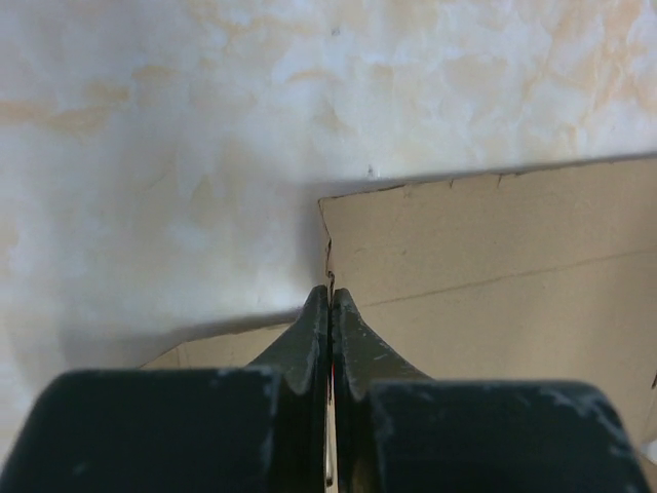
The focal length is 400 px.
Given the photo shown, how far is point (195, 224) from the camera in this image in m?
0.17

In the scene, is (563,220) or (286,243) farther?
(563,220)

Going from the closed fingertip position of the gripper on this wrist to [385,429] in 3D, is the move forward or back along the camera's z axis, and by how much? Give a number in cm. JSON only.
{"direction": "back", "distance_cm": 11.8}

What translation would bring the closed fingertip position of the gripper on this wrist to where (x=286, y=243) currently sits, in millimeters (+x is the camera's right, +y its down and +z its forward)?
(-22, -21, 34)

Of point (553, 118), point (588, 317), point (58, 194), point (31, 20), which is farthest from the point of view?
point (588, 317)

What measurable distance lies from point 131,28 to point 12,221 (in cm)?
8.5

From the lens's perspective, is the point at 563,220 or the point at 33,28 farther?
the point at 563,220

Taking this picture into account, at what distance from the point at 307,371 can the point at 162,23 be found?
13.4cm

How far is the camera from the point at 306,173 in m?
0.17

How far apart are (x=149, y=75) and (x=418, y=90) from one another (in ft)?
0.36

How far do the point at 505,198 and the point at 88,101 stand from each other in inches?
7.48

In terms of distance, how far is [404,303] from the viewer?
0.21 metres

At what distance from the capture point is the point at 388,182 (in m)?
0.19

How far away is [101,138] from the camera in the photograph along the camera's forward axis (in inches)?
5.85

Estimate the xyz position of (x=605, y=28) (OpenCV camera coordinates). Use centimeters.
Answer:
(12.9, -10.4, 18.8)

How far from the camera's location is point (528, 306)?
0.779ft

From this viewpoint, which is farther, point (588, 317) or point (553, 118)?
point (588, 317)

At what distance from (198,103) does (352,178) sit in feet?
0.23

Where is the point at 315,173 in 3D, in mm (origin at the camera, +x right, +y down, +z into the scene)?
(-8, -32, 175)

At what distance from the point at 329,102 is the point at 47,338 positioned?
156mm

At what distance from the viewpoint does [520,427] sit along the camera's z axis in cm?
3.1

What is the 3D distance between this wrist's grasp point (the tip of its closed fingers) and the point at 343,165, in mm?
62

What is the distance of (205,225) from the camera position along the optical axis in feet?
0.56

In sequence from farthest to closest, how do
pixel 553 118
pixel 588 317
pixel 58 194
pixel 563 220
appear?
pixel 588 317 > pixel 563 220 > pixel 553 118 > pixel 58 194

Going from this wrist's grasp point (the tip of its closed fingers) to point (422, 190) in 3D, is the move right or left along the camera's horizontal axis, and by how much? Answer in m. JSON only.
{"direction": "right", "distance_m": 0.042}

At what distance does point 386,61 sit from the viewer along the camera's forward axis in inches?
6.55

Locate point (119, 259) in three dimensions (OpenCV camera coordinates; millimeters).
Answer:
(-89, 5, 166)
